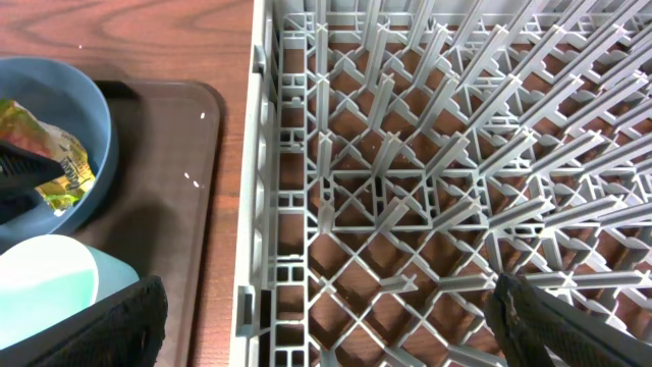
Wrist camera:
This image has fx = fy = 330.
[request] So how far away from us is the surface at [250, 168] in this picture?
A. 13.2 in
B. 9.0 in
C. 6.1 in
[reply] B
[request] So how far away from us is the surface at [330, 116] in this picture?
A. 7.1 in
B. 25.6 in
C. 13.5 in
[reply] C
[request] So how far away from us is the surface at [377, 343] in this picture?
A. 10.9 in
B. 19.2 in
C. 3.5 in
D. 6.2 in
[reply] A
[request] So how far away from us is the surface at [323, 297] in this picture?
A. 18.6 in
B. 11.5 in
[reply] B
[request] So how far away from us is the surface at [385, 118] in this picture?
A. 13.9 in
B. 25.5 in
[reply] A
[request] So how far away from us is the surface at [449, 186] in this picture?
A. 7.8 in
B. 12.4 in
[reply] B
